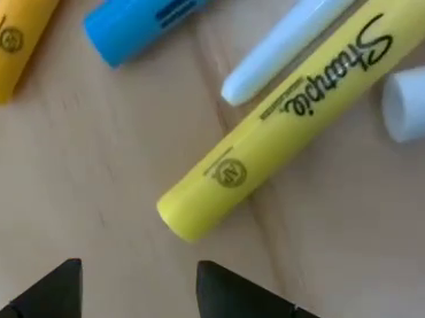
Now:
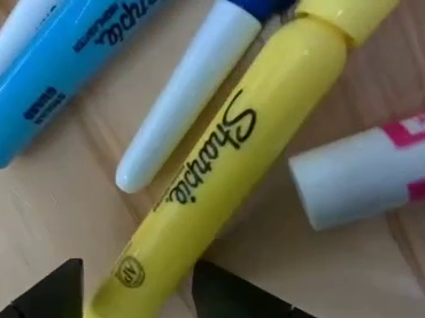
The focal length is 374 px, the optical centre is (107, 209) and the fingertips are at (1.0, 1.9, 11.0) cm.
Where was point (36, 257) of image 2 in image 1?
[119, 164]
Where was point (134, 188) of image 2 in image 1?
[239, 100]
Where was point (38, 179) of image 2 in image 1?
[139, 86]
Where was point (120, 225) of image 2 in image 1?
[210, 134]
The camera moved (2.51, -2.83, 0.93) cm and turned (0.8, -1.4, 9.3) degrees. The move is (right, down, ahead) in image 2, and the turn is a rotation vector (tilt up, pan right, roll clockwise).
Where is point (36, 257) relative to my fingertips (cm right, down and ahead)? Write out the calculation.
In image 1: (119, 164)
Lens distortion: small
With the camera's turn undone = (119, 164) rotated by (-0.8, 1.4, -9.3) degrees = (121, 167)
Shift in y = 167 - 257 = -90 px
Pixels from centre = 167 - 209 = -42 px
Depth = (focal length × move down - pixels from centre × move ahead) / shift = (374 × (-2.83) - (-42) × 0.93) / (-90) = (-1058.42 - (-39.06)) / (-90) = -1019.36 / (-90) = 11.3 cm
Right of the camera = (x - centre x) × depth / focal length = (36 - 107) × 11.3 / 374 = -2.1 cm
Down from the camera = (y - centre y) × depth / focal length = (257 - 209) × 11.3 / 374 = 1.5 cm
From the fingertips = (right, down, depth) - fingertips = (-2.1, 1.5, 11.3) - (1.0, 1.9, 11.0) = (-3.1, -0.4, 0.3) cm
If I closed now, would that point be between the fingertips? maybe
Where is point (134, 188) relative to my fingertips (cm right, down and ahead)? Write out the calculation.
In image 1: (239, 100)
Lens distortion: small
With the camera's turn undone = (239, 100) rotated by (-0.8, 1.4, -9.3) degrees = (230, 84)
Shift in y = 84 - 188 = -104 px
Pixels from centre = 84 - 209 = -125 px
Depth = (focal length × move down - pixels from centre × move ahead) / shift = (374 × (-2.83) - (-125) × 0.93) / (-104) = (-1058.42 - (-116.25)) / (-104) = -942.17 / (-104) = 9.1 cm
Right of the camera = (x - centre x) × depth / focal length = (134 - 107) × 9.1 / 374 = 0.7 cm
Down from the camera = (y - centre y) × depth / focal length = (188 - 209) × 9.1 / 374 = -0.5 cm
From the fingertips = (right, down, depth) - fingertips = (0.7, -0.5, 9.1) - (1.0, 1.9, 11.0) = (-0.3, -2.4, -1.9) cm
If I closed now, would that point be between the fingertips? no
